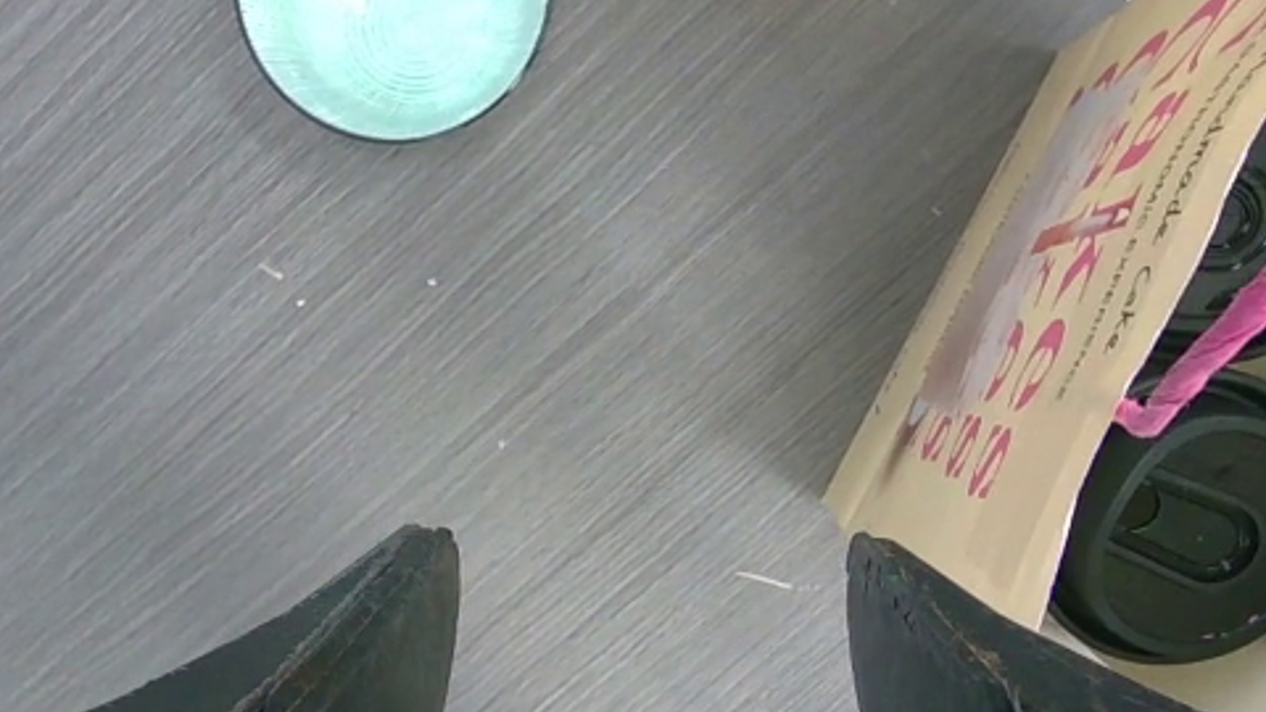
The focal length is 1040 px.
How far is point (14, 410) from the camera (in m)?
0.435
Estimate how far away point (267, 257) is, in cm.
42.7
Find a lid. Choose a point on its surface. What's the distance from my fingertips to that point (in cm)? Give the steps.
Where the fingertips would meet: at (648, 546), depth ~ 14.9 cm
Lid: at (1206, 526), depth ~ 27.8 cm
Ahead = object depth - fingertip depth = 27.8 - 14.9 = 12.9 cm
Right of the fingertips ~ 14.8 cm
Down from the fingertips ~ 1.1 cm
Straight-line distance = sqrt(ahead**2 + right**2 + down**2) = sqrt(12.9**2 + 14.8**2 + 1.1**2) = 19.7 cm
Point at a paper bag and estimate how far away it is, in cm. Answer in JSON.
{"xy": [966, 465], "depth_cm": 24.9}
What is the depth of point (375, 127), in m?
0.372
